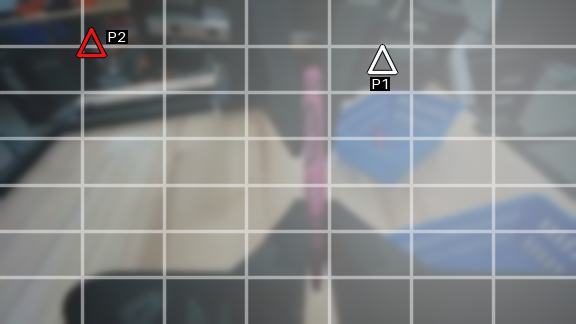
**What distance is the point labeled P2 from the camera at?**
2.656 meters

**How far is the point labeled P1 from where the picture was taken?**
0.187 meters

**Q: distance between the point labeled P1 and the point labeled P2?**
3.282 meters

